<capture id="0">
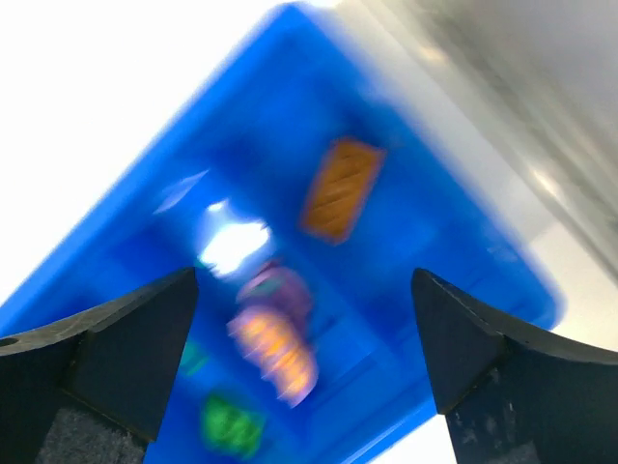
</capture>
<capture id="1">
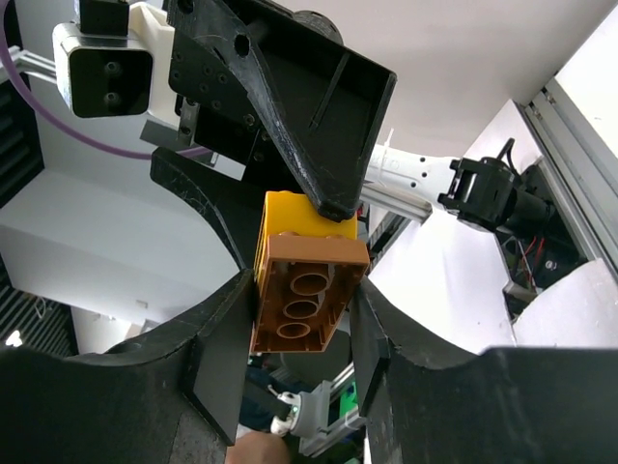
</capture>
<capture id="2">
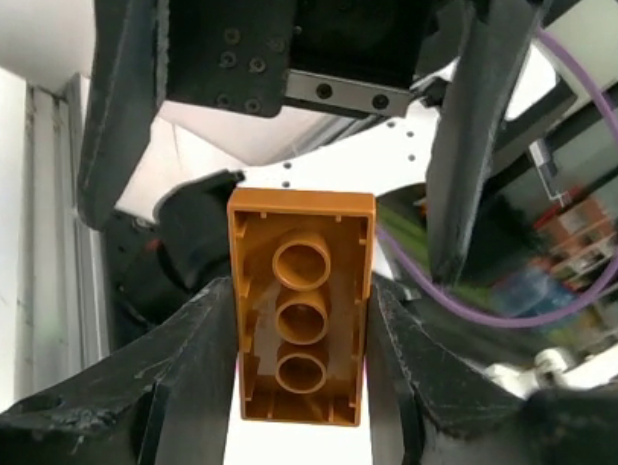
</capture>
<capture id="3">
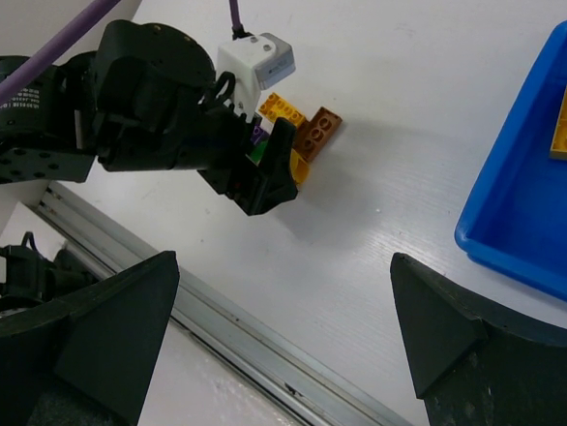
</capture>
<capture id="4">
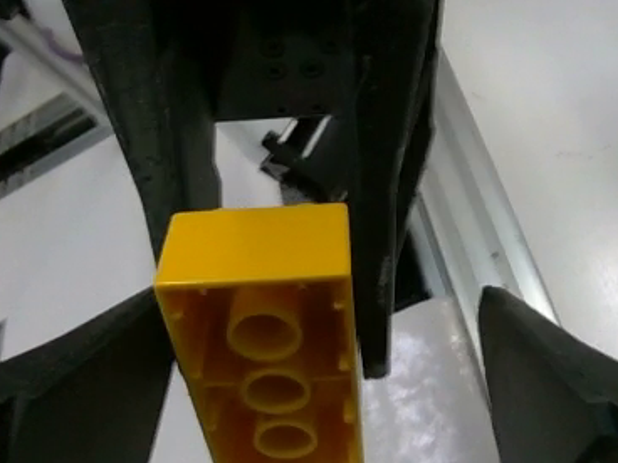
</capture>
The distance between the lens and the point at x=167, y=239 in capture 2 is 0.478 metres.
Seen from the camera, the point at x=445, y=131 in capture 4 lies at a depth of 0.603 metres.
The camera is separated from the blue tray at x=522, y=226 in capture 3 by 0.332 metres.
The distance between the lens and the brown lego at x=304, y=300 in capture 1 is 0.130 metres.
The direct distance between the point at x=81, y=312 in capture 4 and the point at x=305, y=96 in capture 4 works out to 0.610 metres.
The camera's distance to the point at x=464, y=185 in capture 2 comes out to 0.147 metres.
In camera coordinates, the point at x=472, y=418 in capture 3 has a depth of 0.078 metres.
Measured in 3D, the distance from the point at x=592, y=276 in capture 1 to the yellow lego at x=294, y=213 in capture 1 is 0.440 metres.
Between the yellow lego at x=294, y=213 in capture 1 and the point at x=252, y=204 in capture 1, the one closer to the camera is the yellow lego at x=294, y=213 in capture 1.
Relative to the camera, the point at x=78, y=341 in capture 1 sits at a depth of 3.988 metres.
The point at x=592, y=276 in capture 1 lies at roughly 0.422 metres from the camera.
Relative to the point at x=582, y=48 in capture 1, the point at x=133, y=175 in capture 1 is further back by 2.321 metres.
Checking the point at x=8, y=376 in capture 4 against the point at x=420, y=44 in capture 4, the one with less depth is the point at x=8, y=376 in capture 4.
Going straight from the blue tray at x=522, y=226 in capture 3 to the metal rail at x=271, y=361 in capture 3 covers 0.293 metres.
